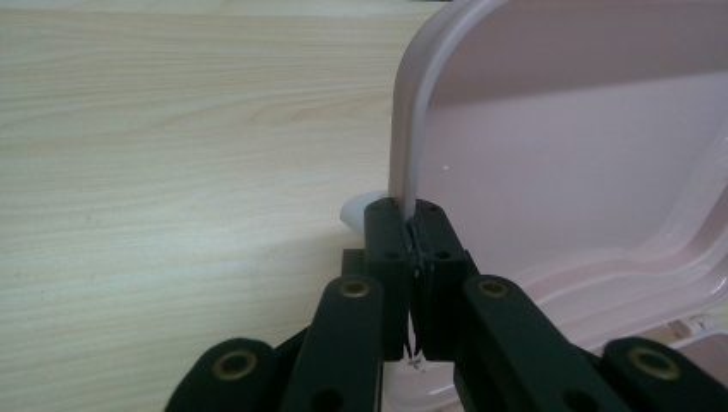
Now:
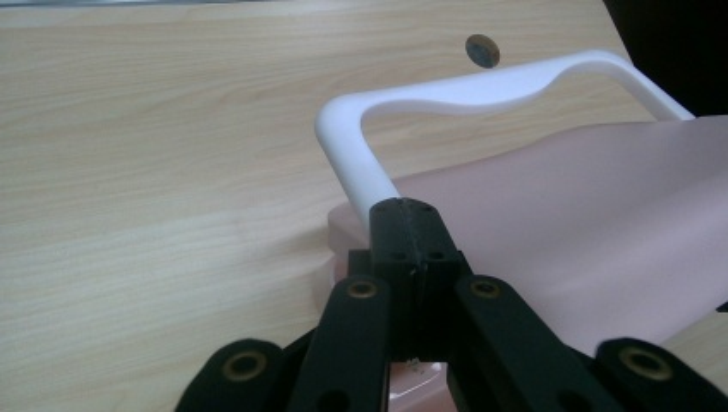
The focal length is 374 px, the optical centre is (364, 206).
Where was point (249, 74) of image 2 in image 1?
[288, 88]
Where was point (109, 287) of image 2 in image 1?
[88, 346]
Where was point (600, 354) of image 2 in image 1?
on the gripper
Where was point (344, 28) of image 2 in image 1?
[409, 39]
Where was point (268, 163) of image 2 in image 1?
[299, 204]
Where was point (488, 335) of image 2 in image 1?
on the gripper
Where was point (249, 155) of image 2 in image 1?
[277, 191]
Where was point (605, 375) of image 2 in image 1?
on the gripper
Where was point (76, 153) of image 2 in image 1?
[68, 172]
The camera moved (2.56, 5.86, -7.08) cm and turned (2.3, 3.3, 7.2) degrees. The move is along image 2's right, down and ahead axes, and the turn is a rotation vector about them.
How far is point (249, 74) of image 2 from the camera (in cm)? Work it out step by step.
In image 1: (288, 88)
Lens distortion: small
Corrected for the turn = (288, 88) rotated by (-2.3, -3.3, -7.2) degrees = (253, 114)
Parallax in y = 114 - 74 = 40 px
Pixels from centre = 114 - 206 = -92 px
Depth = (focal length · move down - pixels from centre · move ahead) / parallax = (374 · 5.86 - (-92) · (-7.08)) / 40 = (2191.64 - 651.36) / 40 = 1540.28 / 40 = 38.5 cm
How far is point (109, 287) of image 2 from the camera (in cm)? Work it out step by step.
In image 1: (88, 346)
Lens distortion: small
Corrected for the turn = (88, 346) rotated by (-2.3, -3.3, -7.2) degrees = (70, 407)
Parallax in y = 407 - 287 = 120 px
Pixels from centre = 407 - 206 = 201 px
Depth = (focal length · move down - pixels from centre · move ahead) / parallax = (374 · 5.86 - 201 · (-7.08)) / 120 = (2191.64 - (-1423.08)) / 120 = 3614.72 / 120 = 30.1 cm
